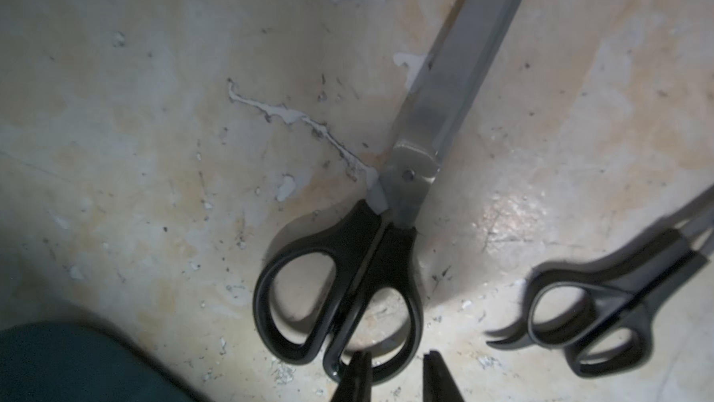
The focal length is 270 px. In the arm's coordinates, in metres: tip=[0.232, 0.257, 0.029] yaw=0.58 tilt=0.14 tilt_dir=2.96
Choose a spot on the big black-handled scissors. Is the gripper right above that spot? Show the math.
Big black-handled scissors: pixel (371, 268)
Where the gripper would land: (392, 325)
Error right in the picture ≈ -0.008 m
Error up in the picture ≈ 0.029 m
Picture right, in the arm's axes = (cos(yaw), sin(yaw)) = (cos(0.58), sin(0.58)) = (0.836, 0.548)
Picture up, in the arm's axes = (-sin(yaw), cos(yaw)) = (-0.548, 0.836)
Move = error right × picture right + error up × picture up = -0.008 × (0.836, 0.548) + 0.029 × (-0.548, 0.836) = (-0.023, 0.020) m
Goal = tip + move = (0.232, 0.257) + (-0.023, 0.020) = (0.209, 0.277) m
Length of the move = √((-0.023)² + 0.020²) = 0.030 m
Lined up (within 0.02 m)? 0.030 ≥ 0.02, so no
